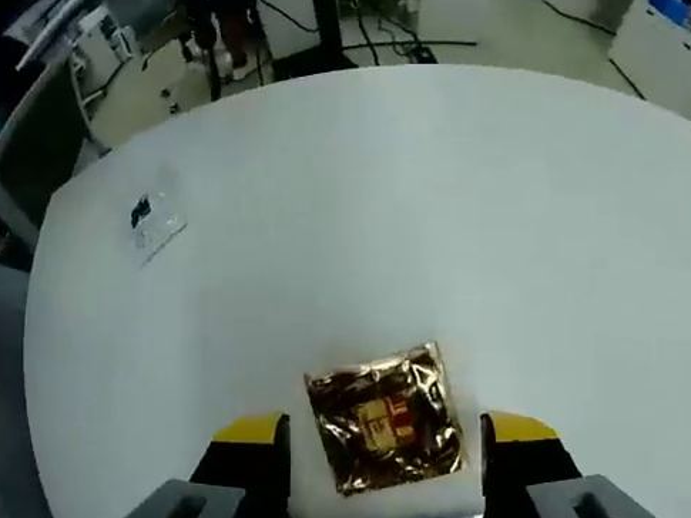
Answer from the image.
(1) Give me the direct distance from pixel (211,303) to pixel (328,463). Report lengths in cm. Answer in JSON.
Solution: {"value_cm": 11.0}
(2) Which lies at a shorter distance from the camera: pixel (573,437) or pixel (563,96)? Answer in JSON.
Solution: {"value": "pixel (573,437)"}
(3) what is distance of pixel (171,188) to the camera
Report lengths in cm. Answer in JSON.
Solution: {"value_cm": 19.7}
(4) Okay, how far behind pixel (328,463) does pixel (230,121) sit? Report lengths in cm. Answer in JSON.
Solution: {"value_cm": 8.7}
